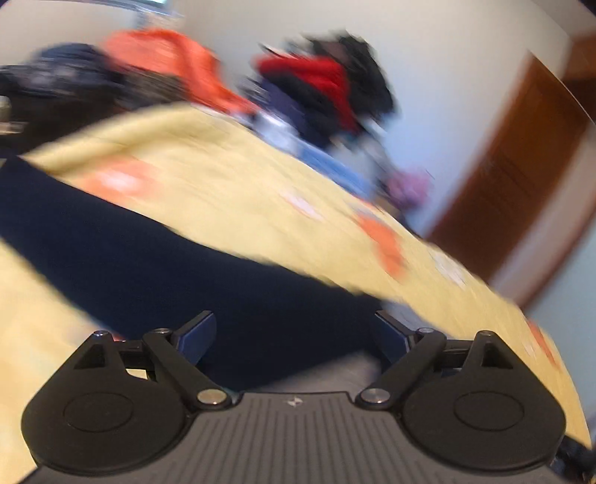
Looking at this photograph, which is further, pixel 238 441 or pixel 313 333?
pixel 313 333

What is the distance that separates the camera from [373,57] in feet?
4.936

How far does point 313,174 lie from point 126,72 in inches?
19.02

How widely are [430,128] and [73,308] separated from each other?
2.321 meters

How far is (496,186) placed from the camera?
1826 mm

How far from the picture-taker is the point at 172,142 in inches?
14.95

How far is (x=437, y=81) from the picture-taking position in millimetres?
1664

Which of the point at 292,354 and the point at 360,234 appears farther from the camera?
the point at 360,234

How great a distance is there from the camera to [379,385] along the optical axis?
0.208 ft

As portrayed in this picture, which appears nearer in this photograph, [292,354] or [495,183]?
[292,354]

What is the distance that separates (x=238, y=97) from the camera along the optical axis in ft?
2.317

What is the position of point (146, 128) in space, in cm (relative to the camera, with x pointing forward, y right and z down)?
(34.7, -22.0, -17.9)

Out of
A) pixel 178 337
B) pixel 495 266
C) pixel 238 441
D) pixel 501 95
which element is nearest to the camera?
pixel 238 441

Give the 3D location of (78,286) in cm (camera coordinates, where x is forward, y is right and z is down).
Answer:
(16.0, -16.0, 2.8)

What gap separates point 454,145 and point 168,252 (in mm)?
2288

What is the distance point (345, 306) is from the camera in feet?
0.937

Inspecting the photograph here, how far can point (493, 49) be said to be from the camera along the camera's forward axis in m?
1.357

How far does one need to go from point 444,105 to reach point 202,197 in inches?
85.93

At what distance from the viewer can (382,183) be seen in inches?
72.09

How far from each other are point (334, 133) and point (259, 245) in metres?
1.338

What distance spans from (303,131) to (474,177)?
1494 millimetres

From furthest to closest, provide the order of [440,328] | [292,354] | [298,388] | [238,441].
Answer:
[440,328], [292,354], [298,388], [238,441]

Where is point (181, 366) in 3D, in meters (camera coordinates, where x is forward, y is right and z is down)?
(0.072, -0.033, 0.035)
